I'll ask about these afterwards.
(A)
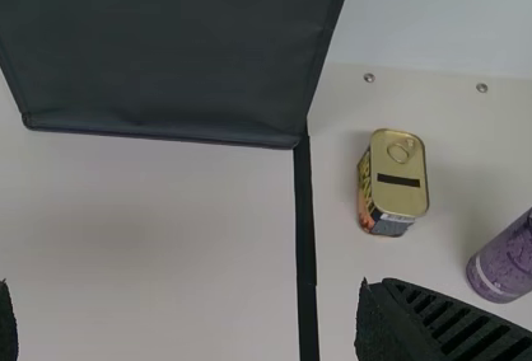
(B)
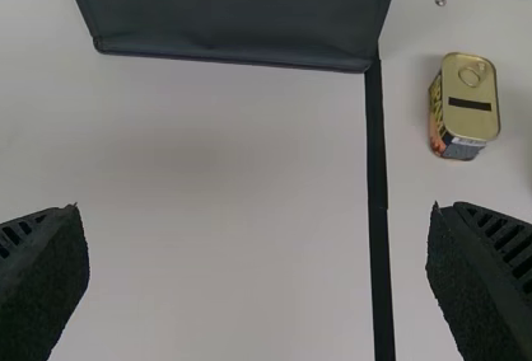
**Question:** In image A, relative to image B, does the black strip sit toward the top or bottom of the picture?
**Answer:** bottom

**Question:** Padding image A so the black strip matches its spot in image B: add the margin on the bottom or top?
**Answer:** bottom

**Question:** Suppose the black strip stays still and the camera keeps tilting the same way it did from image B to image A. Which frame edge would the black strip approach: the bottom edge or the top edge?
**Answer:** the bottom edge

